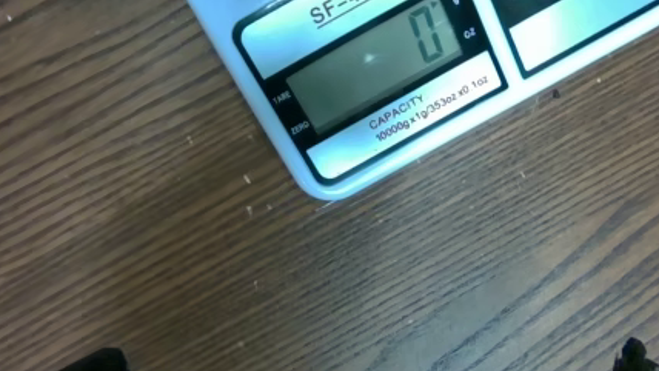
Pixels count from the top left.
the display at x=371, y=66 observed depth (centimeters): 15.0
true width of the display at x=371, y=66 (centimeters): 1.9
the display at x=371, y=66 end-to-end length (centimeters): 5.1
3D distance between the display at x=371, y=66 and the scale at x=393, y=28 (centimeters): 1.3
the scale z-depth (centimeters): 14.8
